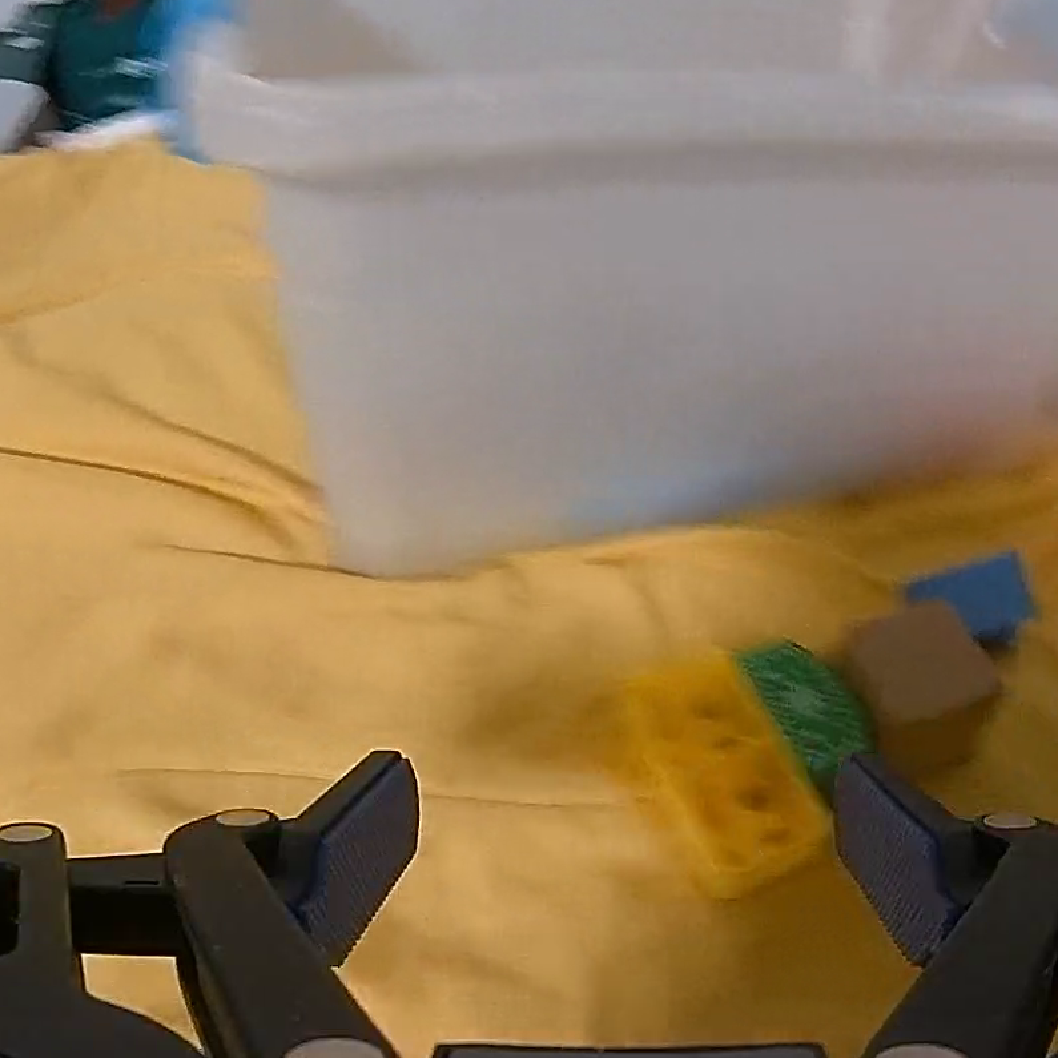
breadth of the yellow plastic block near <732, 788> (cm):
3.0
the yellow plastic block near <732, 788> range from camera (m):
0.203
